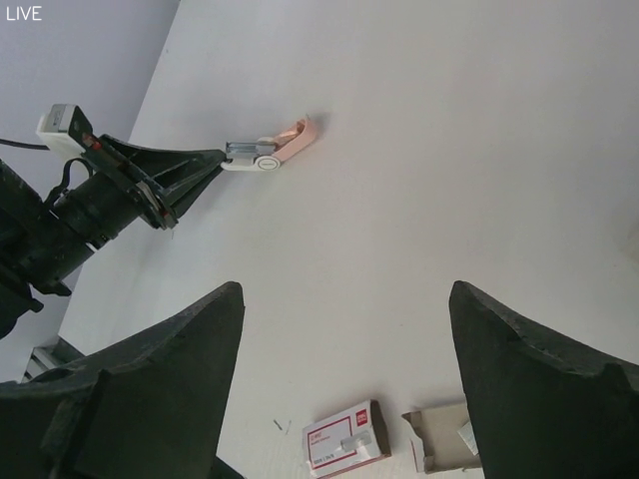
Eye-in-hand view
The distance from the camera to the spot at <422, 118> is 35.8 centimeters.
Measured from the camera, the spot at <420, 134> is 35.4 centimeters away.
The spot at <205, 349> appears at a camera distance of 11.0 centimeters.
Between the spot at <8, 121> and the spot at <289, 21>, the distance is 48.5 centimeters.
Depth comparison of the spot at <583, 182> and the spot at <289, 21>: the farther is the spot at <289, 21>.
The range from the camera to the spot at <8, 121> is 70.5 centimeters.
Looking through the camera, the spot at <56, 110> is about 45.9 centimeters away.
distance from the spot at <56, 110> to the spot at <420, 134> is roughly 37.2 centimeters
